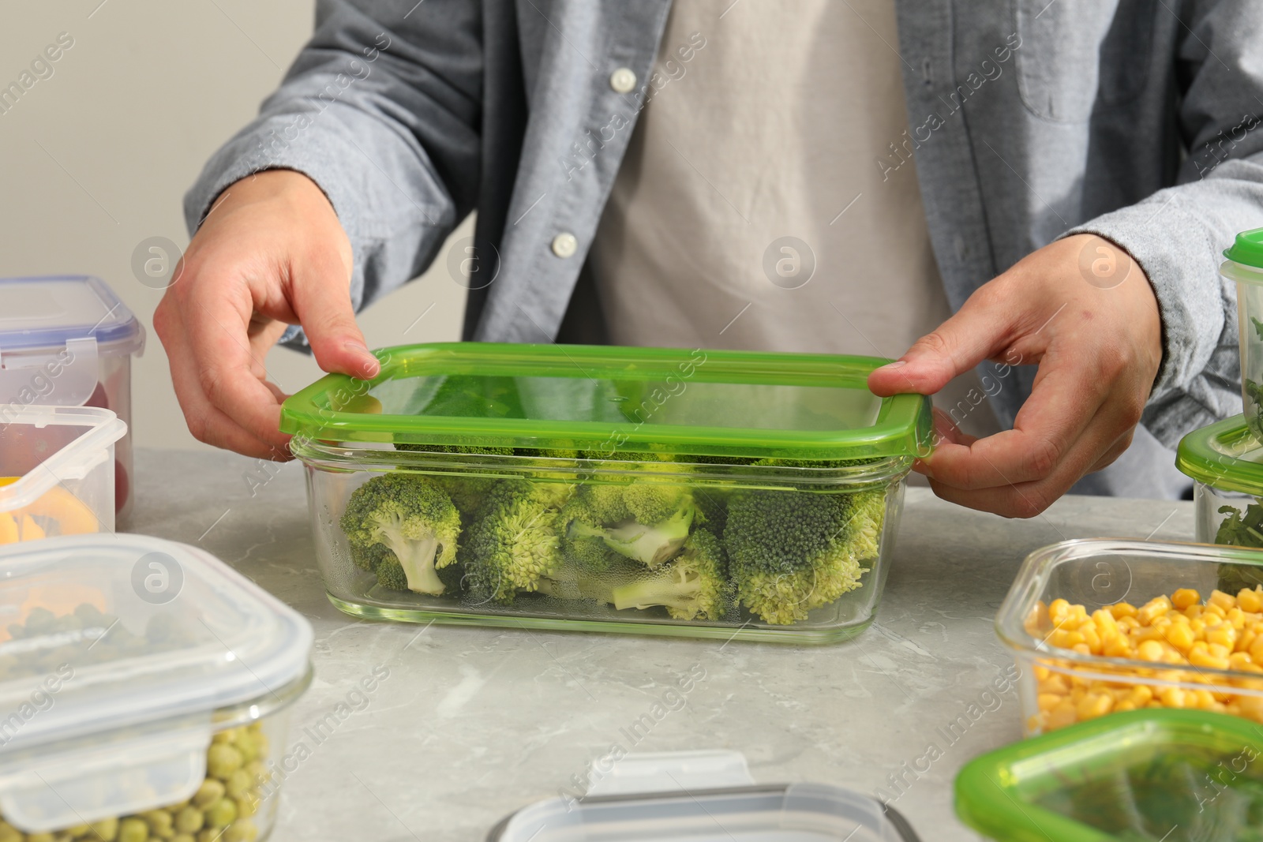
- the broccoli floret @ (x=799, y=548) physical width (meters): 0.053
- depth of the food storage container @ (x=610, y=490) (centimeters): 54.3
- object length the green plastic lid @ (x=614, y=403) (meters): 0.229
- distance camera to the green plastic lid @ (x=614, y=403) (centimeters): 58.6
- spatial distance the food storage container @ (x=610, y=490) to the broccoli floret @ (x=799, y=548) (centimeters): 6.5
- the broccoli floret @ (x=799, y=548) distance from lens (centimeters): 53.5
